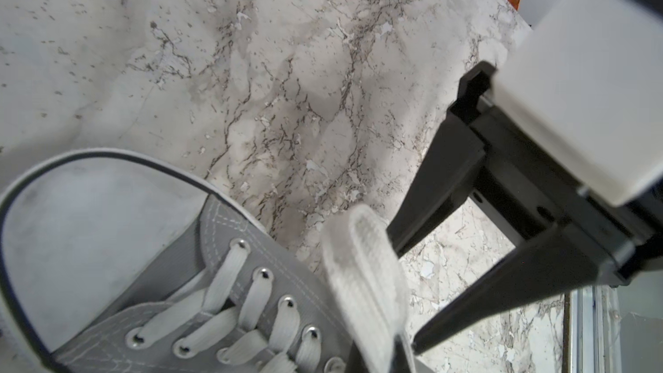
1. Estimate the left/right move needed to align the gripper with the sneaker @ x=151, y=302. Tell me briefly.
It comes to 8.5 centimetres to the left.
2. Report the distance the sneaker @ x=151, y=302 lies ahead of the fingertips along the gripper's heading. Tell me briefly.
1.9 centimetres from the fingertips.
